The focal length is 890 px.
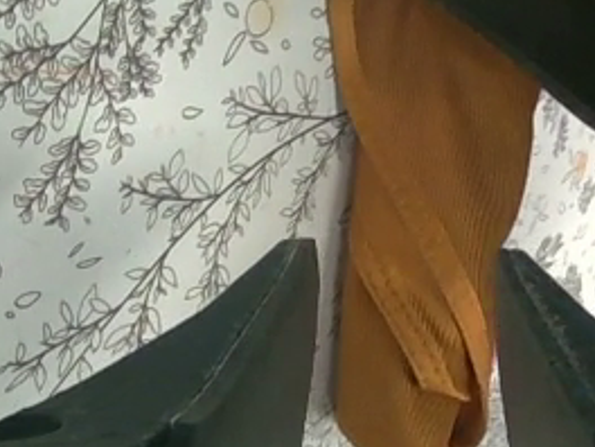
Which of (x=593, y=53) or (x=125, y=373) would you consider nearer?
(x=125, y=373)

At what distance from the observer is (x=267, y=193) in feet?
0.716

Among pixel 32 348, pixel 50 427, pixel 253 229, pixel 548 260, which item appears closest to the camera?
pixel 50 427

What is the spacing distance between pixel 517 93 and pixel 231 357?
0.522 feet

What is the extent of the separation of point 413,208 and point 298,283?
10.2 centimetres

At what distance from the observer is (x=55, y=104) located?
164 millimetres

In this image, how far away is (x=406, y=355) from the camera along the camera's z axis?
23.1cm

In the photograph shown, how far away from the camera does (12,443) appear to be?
7.3cm

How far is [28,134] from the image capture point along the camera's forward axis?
0.162m

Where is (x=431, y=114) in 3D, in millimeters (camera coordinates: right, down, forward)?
(36, -29, 232)

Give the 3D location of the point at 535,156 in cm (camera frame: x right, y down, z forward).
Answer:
(9.5, -2.7, 34.6)

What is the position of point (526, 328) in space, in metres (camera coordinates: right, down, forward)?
(0.028, 0.013, 0.106)

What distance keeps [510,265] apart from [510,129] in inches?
4.34

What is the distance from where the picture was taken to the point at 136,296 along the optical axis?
193 mm

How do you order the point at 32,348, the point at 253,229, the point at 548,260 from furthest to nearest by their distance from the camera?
the point at 548,260 → the point at 253,229 → the point at 32,348

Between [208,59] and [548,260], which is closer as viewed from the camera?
[208,59]

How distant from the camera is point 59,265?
0.175 m

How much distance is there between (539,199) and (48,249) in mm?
241

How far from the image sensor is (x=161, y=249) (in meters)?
0.195

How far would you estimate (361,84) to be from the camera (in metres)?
0.224

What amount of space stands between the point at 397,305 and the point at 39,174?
0.102 metres

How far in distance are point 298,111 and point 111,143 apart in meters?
0.058
